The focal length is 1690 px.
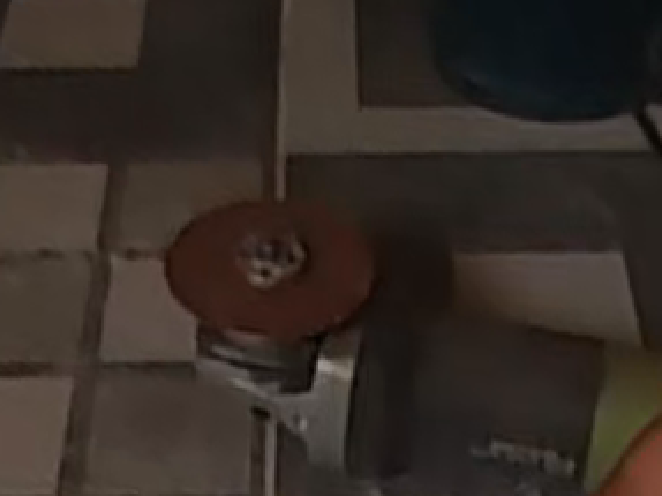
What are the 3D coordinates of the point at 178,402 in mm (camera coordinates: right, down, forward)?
(-68, 69, 756)

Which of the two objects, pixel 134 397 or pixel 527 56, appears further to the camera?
pixel 527 56

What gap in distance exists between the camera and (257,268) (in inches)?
27.10

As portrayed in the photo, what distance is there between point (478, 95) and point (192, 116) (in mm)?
161

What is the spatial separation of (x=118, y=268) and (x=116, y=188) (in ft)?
0.255

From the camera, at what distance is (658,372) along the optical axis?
69.4 centimetres

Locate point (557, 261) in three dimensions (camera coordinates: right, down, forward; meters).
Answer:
(0.110, 0.007, 0.830)

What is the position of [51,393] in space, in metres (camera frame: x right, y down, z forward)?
(-0.127, 0.066, 0.771)

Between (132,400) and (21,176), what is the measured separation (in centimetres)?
19.6

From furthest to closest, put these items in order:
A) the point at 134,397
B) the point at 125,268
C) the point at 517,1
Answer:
the point at 517,1, the point at 125,268, the point at 134,397

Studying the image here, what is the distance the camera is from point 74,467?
28.93 inches

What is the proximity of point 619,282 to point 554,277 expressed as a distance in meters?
0.031

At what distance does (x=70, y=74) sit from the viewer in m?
0.988

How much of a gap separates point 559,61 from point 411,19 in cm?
11.4

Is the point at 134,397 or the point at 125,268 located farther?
the point at 125,268

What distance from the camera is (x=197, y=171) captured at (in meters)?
0.902

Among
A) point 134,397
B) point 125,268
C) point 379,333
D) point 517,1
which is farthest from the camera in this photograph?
point 517,1

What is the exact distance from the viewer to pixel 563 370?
68.7 centimetres

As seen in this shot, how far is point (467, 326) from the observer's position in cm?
70.9

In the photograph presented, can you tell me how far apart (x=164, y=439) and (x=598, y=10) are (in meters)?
0.464

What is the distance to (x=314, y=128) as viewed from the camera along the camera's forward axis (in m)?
0.929

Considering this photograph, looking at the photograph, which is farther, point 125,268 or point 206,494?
point 125,268

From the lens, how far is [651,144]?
35.58 inches
